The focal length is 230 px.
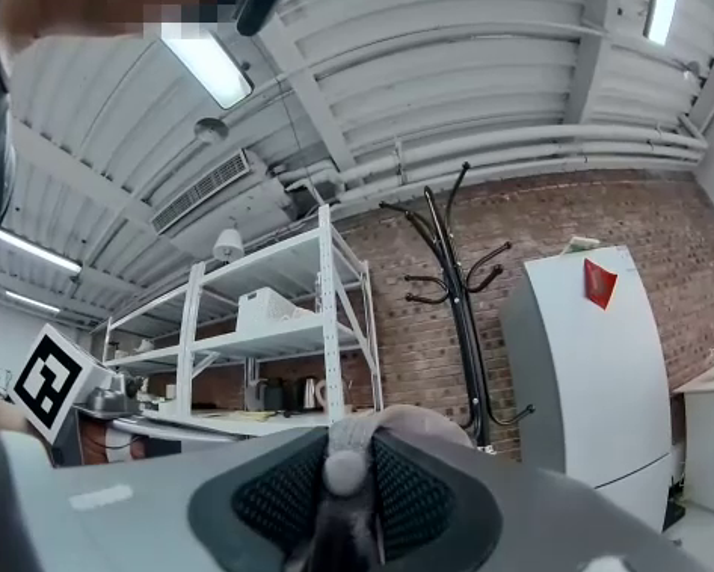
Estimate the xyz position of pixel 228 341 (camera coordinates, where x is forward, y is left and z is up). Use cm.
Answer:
(101.1, 63.9, -26.5)

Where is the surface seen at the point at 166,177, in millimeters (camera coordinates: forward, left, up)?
(1621, 1684, 1036)

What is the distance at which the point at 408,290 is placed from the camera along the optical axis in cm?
151.8

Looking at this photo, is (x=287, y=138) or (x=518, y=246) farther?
(x=287, y=138)

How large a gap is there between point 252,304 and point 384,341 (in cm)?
83.8

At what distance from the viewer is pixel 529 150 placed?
1312 millimetres

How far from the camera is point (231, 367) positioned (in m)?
1.718

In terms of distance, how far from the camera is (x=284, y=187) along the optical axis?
1687 millimetres

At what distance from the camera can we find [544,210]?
55.08 inches

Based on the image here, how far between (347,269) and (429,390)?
891 mm

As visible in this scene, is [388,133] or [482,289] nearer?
[482,289]

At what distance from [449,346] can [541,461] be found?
77.8 cm

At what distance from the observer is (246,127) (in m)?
1.443

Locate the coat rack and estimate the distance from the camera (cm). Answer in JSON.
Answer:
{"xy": [455, 290], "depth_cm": 55.7}

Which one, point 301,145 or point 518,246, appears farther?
point 301,145

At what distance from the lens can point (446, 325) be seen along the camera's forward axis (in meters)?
1.344

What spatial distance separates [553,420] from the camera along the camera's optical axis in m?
0.574

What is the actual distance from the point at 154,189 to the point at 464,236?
107.35 inches
